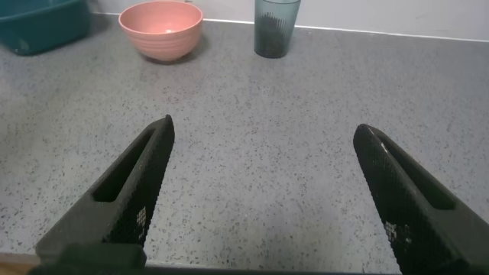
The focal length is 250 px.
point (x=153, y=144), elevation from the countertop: 7.2 inches
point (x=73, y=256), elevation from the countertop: 7.7 inches
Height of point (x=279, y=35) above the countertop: 2.0 inches
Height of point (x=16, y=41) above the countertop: 1.4 inches
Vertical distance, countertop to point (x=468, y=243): 7.7 inches
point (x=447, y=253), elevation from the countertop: 7.7 inches
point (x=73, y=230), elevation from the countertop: 7.6 inches
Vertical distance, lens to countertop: 10.2 inches
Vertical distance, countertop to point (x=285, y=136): 0.0 inches
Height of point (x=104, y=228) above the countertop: 7.6 inches
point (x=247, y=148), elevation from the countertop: 0.0 inches
